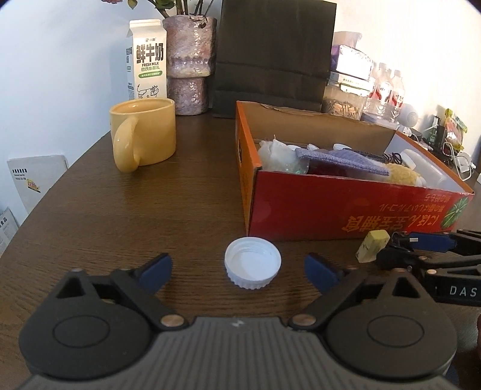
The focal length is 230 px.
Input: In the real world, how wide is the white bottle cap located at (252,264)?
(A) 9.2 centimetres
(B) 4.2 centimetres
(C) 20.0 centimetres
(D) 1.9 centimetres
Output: B
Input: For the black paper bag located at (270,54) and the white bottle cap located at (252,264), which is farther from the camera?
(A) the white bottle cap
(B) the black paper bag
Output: B
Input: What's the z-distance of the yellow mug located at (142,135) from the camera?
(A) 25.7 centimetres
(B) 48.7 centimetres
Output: A
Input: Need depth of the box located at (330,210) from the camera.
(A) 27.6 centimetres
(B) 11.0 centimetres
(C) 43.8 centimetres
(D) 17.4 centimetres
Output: D
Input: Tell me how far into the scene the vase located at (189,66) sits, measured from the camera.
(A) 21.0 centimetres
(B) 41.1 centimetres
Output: B
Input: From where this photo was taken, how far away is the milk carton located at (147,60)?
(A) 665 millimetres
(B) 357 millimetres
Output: B
